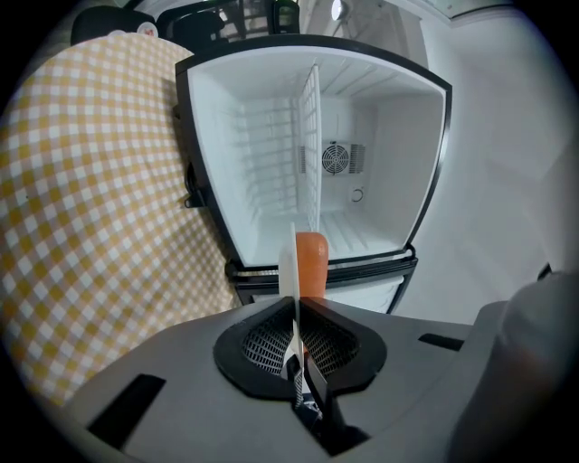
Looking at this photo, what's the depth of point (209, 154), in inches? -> 6.7 inches.
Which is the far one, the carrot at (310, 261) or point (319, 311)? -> The carrot at (310, 261).
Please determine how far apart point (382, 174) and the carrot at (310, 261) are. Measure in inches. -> 15.0 inches.
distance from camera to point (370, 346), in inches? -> 1.7 inches.
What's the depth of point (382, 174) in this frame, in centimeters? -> 34.5 centimeters.
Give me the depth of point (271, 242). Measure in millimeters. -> 354 millimeters.
